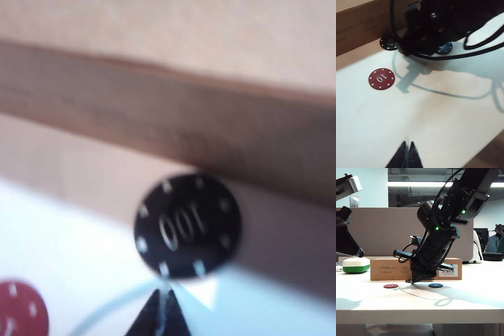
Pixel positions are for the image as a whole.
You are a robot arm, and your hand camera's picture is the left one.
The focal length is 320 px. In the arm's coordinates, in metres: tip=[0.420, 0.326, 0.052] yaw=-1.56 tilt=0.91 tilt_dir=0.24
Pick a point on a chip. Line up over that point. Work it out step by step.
Chip: at (187, 225)
Spot straight below the gripper: (175, 289)
Error right in the image ≈ 0.004 m
Error up in the image ≈ 0.021 m
Image right, in the arm's axes = (cos(yaw), sin(yaw)) = (cos(-1.56), sin(-1.56)) = (0.011, -1.000)
Image up, in the arm's axes = (-sin(yaw), cos(yaw)) = (1.000, 0.011)
Move = error right × image right + error up × image up = 0.004 × (0.011, -1.000) + 0.021 × (1.000, 0.011) = (0.021, -0.004) m
Goal = tip + move = (0.420, 0.326) + (0.021, -0.004) = (0.441, 0.322) m
Length of the move = √(0.021² + (-0.004)²) = 0.021 m
Lined up already (within 0.02 m)? 0.021 ≥ 0.02, so no
